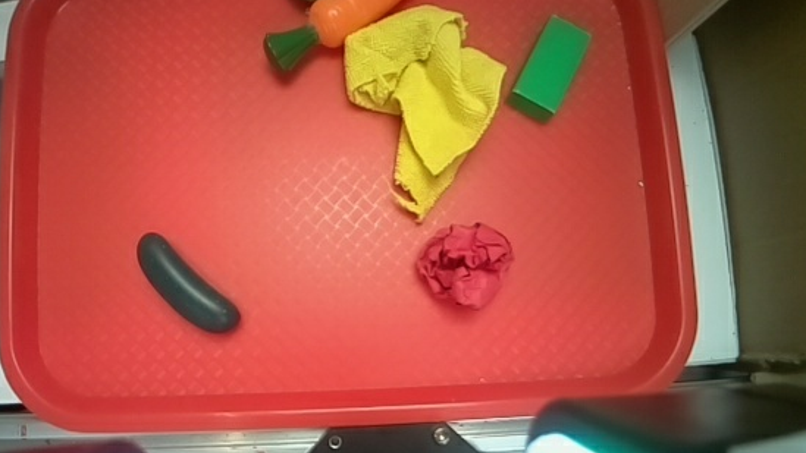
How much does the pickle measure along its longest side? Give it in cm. 6.8
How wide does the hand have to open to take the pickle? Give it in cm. 2.2
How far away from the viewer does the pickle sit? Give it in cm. 26.2
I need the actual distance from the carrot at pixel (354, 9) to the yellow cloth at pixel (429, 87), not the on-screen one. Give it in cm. 6.2
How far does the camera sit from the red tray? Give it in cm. 28.3
